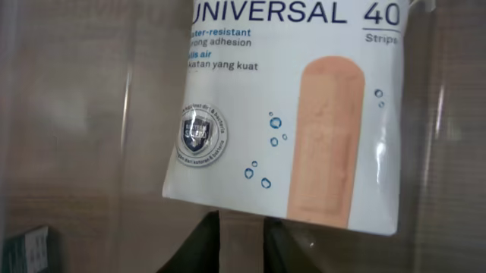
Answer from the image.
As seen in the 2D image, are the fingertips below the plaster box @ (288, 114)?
yes
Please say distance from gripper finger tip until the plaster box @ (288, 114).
47 mm
